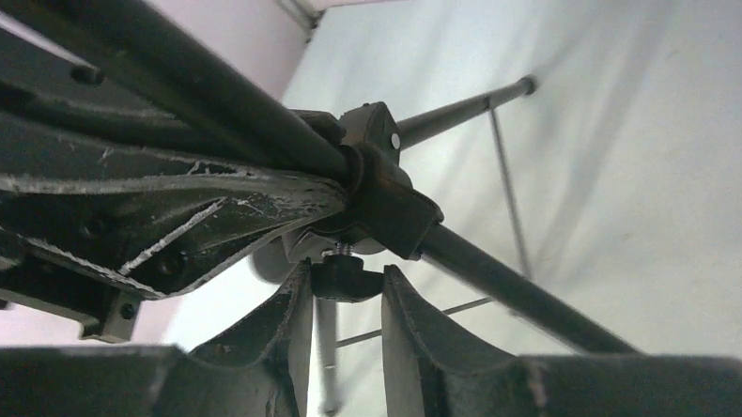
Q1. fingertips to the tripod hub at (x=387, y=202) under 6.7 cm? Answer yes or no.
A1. yes

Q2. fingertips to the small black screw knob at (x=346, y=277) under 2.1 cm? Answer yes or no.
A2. yes

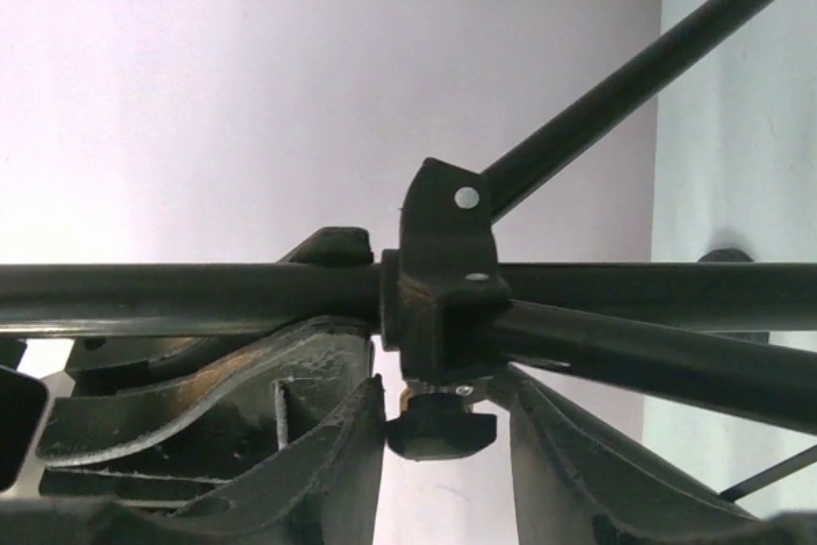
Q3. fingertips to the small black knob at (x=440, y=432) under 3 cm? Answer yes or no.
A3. yes

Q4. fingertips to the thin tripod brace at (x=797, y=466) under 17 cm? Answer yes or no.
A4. no

